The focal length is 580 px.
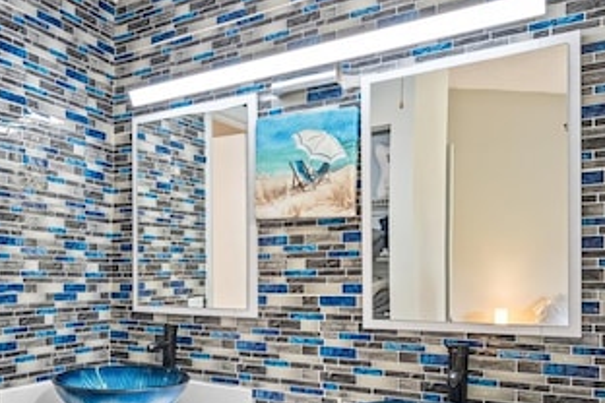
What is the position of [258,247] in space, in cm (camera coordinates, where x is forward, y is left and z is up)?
(188, 15, -15)

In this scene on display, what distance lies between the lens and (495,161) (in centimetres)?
164

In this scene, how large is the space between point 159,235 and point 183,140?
0.35 m

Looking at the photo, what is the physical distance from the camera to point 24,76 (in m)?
1.81

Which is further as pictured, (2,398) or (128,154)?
(128,154)

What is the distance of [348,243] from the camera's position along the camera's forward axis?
1.77 m

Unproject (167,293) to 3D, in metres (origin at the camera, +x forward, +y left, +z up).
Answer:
(1.99, 0.48, -0.33)

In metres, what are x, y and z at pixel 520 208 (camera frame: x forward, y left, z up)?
(1.60, -0.52, -0.03)

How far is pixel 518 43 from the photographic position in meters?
1.64

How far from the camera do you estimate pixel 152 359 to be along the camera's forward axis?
1998 millimetres

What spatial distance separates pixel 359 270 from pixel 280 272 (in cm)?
25

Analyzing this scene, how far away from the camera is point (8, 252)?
1.68m

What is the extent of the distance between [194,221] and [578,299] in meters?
1.13

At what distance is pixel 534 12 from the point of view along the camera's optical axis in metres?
1.63

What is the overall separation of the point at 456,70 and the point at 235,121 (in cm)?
68

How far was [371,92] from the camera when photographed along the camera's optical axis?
178cm

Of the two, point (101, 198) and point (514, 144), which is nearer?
point (514, 144)

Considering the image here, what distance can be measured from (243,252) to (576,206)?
0.91 m

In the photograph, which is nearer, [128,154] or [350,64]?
[350,64]

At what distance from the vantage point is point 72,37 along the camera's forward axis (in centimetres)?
202

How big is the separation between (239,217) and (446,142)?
0.66 metres
